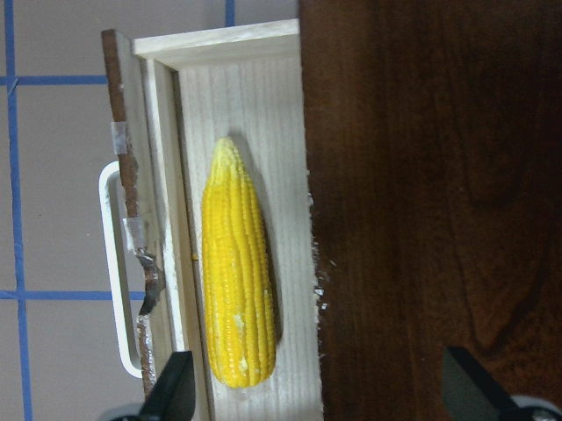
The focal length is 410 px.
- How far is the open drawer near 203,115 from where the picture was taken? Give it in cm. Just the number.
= 32.9
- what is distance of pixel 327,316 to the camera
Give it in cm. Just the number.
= 24.1
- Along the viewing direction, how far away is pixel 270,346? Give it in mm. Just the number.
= 316
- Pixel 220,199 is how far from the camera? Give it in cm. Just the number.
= 30.5
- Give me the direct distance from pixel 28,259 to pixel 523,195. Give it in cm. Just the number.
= 48.9
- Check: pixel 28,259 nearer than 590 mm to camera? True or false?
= True.
